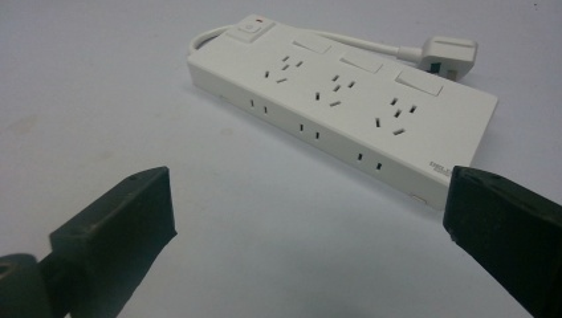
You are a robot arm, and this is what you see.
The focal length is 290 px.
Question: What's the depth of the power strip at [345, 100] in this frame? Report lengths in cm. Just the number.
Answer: 19.2

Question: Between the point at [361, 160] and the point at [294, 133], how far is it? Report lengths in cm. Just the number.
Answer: 5.0

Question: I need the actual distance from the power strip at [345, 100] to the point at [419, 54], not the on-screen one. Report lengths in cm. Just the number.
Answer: 8.0

